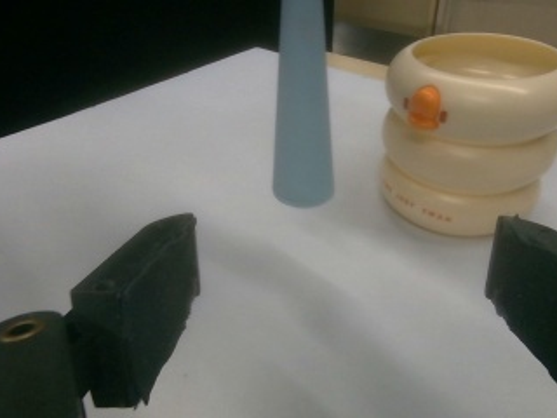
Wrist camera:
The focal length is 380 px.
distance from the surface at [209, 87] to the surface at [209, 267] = 28.1 centimetres
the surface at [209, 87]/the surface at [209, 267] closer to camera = the surface at [209, 267]
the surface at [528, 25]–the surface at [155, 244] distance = 165.9 centimetres
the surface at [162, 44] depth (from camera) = 70.5 centimetres
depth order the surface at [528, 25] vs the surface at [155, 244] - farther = the surface at [528, 25]
